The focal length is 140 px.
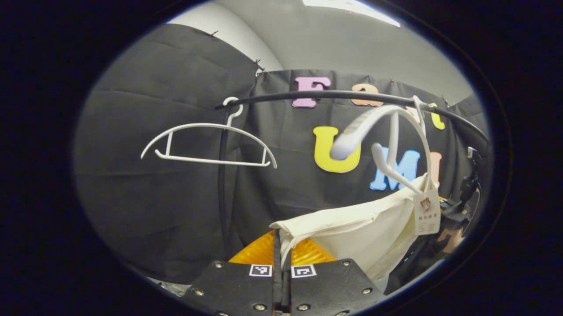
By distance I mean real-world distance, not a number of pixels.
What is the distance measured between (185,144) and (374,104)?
1.199 meters

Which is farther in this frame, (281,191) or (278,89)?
(278,89)

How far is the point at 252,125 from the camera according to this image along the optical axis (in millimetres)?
965

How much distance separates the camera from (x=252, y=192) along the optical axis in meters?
0.848

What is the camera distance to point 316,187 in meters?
0.786

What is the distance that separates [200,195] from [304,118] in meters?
0.841

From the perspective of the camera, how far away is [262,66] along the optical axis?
1.139 m

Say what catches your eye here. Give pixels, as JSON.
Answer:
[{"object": "paper tag", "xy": [428, 212]}, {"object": "cream-coloured cotton garment", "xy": [364, 228]}, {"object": "black rail", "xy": [334, 95]}]

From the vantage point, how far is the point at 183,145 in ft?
1.883

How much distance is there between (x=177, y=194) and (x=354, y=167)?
3.211 ft

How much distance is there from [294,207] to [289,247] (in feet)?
2.390

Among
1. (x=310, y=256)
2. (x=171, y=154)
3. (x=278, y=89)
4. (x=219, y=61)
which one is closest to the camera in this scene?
(x=310, y=256)

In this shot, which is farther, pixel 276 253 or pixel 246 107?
pixel 246 107

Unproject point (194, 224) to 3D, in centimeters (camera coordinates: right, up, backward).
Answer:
(-49.4, -41.6, -60.1)

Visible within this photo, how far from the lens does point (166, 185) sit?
0.484m

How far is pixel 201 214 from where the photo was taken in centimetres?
65.6

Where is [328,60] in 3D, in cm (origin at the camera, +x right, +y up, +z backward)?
(77.5, 185.8, -165.1)

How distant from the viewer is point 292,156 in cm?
85.1
